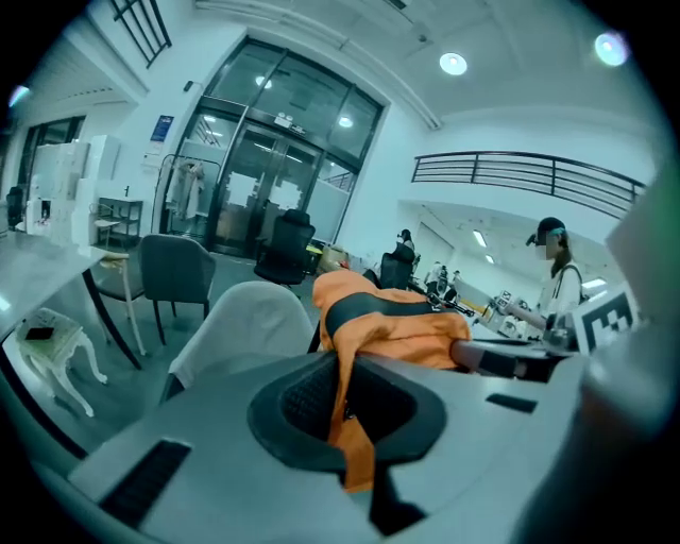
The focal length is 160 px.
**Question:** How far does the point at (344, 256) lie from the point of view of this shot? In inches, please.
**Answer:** 126.0

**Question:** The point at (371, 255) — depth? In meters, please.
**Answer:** 3.705

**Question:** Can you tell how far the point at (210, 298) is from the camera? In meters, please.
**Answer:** 1.443

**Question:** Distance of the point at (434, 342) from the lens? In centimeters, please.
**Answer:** 14.8

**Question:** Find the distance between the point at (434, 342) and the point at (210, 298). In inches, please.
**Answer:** 77.3

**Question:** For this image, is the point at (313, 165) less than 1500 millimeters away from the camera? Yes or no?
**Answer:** No.

